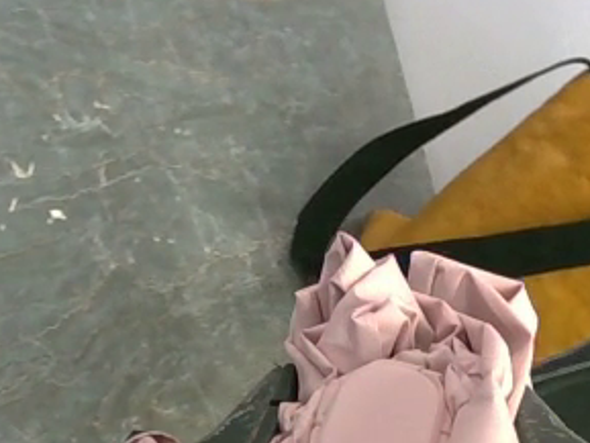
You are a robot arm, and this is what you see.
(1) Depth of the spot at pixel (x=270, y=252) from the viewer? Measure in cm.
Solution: I'd say 52.8 cm.
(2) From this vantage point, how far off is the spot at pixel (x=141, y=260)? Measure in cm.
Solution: That's 42.5 cm.
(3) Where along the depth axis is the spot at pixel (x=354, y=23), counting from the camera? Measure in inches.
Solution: I'd estimate 30.6 in.
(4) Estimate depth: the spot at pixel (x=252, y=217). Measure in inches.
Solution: 20.6 in.
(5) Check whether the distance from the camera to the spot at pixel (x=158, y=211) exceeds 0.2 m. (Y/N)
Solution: Y
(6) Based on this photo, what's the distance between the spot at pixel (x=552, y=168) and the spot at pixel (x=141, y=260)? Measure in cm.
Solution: Around 23.8 cm, point to point.
